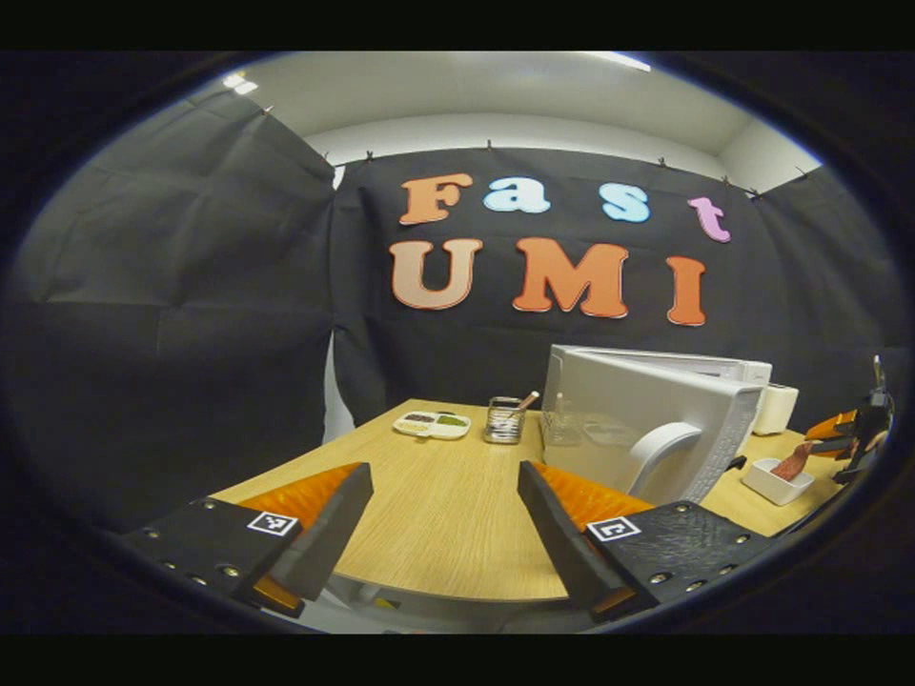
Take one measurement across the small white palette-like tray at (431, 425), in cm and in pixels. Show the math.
Actual size ~ 17.3 cm
Edge pixels: (395, 422), (469, 427)
Size in the image = sqrt((469 - 395)**2 + (427 - 422)**2) = 74 px
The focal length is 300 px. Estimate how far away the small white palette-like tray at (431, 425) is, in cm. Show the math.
Distance from the camera = focal length * actual size / size in the image = 300 * 17.3 / 74 = 70.1 cm
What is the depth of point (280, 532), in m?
0.07
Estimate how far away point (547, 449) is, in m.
0.51
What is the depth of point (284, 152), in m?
0.84
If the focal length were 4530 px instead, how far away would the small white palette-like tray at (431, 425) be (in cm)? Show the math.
Distance from the camera = focal length * actual size / size in the image = 4530 * 17.3 / 74 = 1059.0 cm
